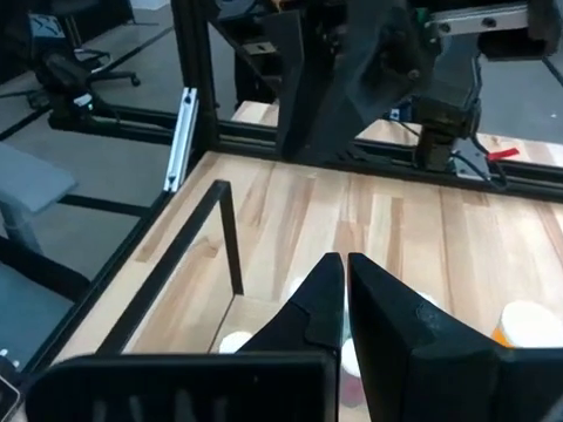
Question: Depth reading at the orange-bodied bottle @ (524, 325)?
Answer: Approximately 26.2 cm

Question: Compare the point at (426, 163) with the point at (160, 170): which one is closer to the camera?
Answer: The point at (426, 163)

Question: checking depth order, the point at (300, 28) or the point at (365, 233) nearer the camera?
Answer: The point at (300, 28)

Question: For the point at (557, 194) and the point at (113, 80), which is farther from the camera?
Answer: The point at (113, 80)

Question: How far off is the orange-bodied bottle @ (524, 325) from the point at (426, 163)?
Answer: Approximately 33.4 cm

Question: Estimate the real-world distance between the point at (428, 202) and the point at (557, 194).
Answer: Approximately 19.5 cm

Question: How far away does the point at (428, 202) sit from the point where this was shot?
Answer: Approximately 53.6 cm

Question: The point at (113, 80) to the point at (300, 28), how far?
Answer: Approximately 296.4 cm

